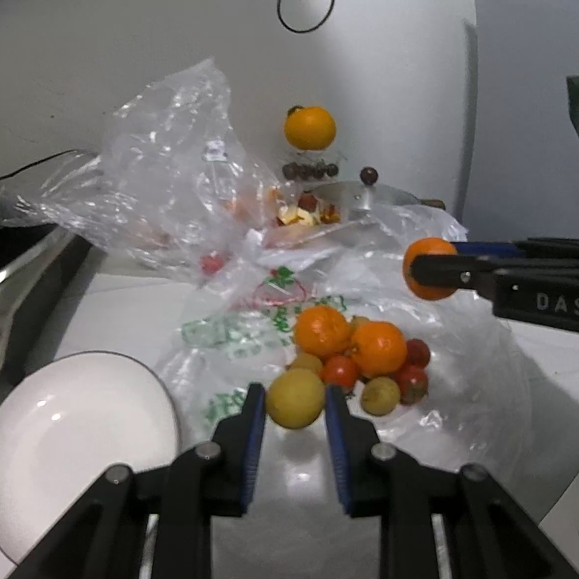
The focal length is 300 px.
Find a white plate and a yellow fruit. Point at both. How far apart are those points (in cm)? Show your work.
White plate: at (93, 410), depth ≈ 18.7 cm
Yellow fruit: at (295, 395), depth ≈ 11.1 cm
Offset in the image plane ≈ 15.9 cm
Depth offset = 18.7 − 11.1 = 7.6 cm
Distance = √(offset in the image plane² + depth offset²) = √(15.9² + 7.6²) = 17.6 cm
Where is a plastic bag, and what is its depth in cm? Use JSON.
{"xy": [172, 192], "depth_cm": 30.1}
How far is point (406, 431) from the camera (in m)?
0.187
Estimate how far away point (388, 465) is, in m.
0.070
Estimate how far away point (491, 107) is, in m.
0.398
